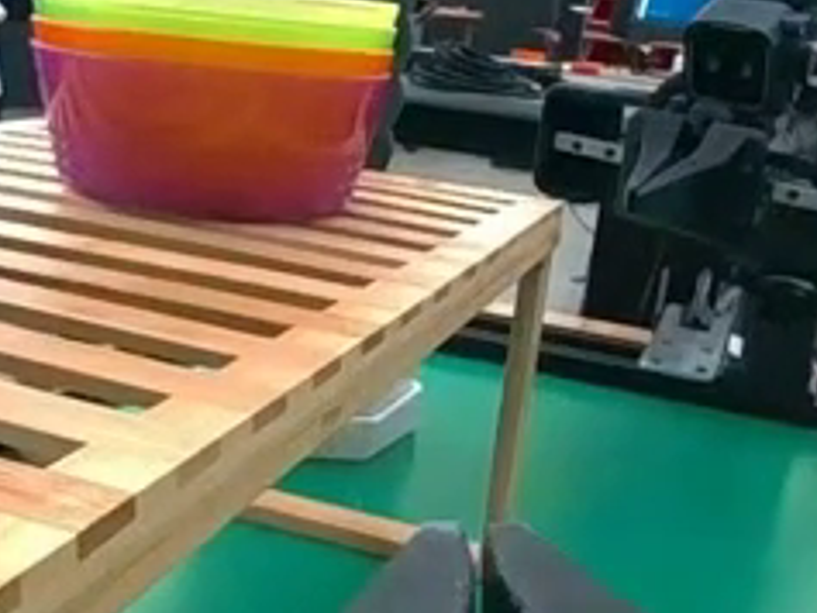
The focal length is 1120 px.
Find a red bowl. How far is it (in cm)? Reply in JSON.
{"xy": [184, 139], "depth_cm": 32.8}
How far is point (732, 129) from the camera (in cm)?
56.0
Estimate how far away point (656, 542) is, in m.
0.56
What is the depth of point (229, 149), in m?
0.33
